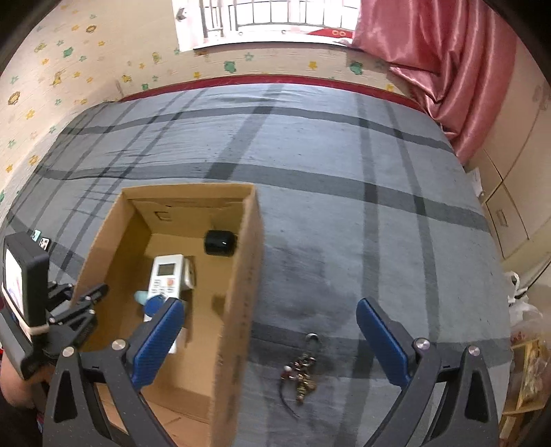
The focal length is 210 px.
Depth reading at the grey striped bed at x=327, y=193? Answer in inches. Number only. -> 14.8
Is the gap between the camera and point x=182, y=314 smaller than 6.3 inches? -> yes
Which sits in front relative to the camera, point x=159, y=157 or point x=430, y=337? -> point x=430, y=337
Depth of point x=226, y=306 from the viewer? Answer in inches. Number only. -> 6.4
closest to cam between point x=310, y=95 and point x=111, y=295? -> point x=111, y=295
